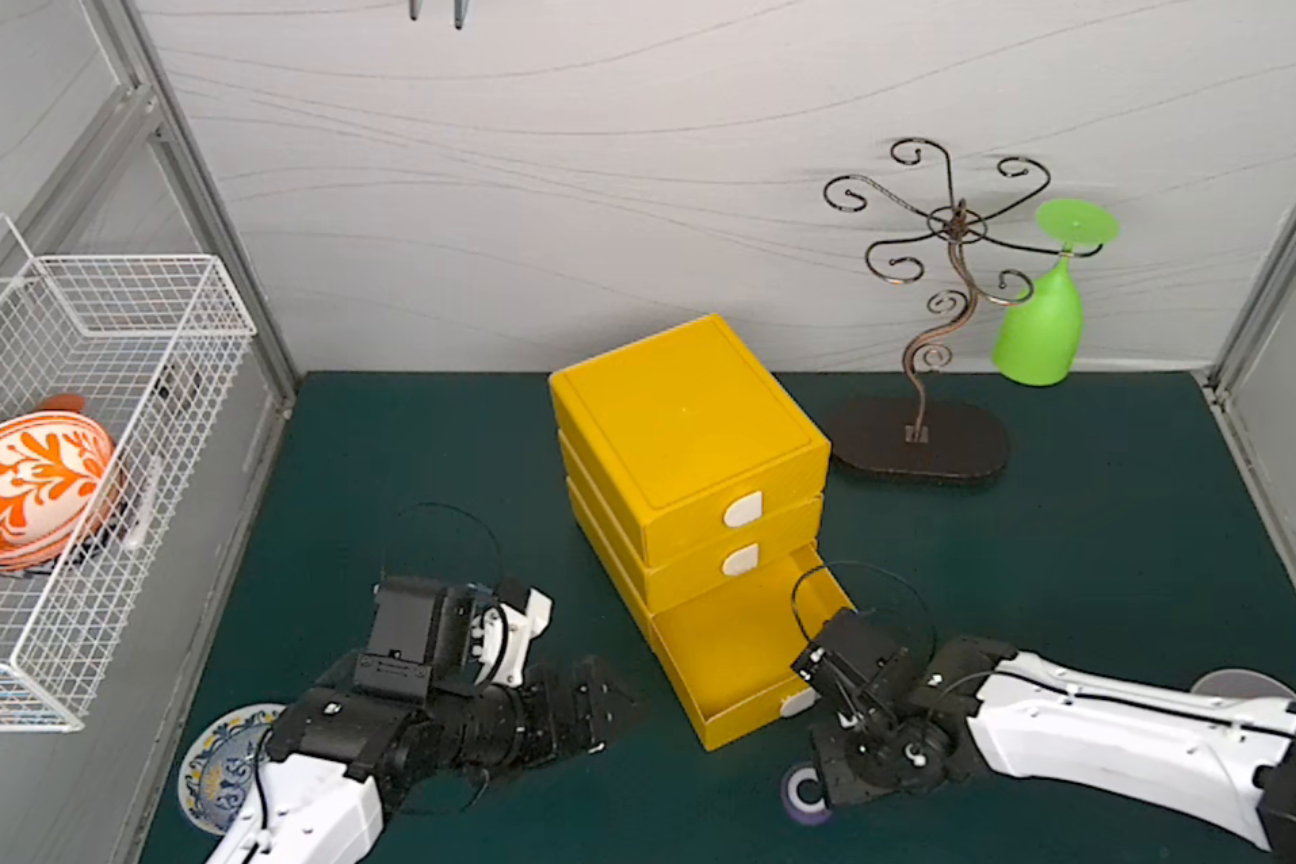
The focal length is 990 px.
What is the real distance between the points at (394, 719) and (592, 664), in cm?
17.5
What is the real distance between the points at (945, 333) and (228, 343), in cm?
67.0
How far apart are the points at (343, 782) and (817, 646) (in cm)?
32.4
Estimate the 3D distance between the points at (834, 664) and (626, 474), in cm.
26.2
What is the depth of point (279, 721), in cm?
58.9
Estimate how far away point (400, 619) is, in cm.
63.5
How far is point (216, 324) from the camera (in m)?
0.772
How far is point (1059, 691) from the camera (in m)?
0.581
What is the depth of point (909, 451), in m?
1.156
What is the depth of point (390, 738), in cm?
56.6
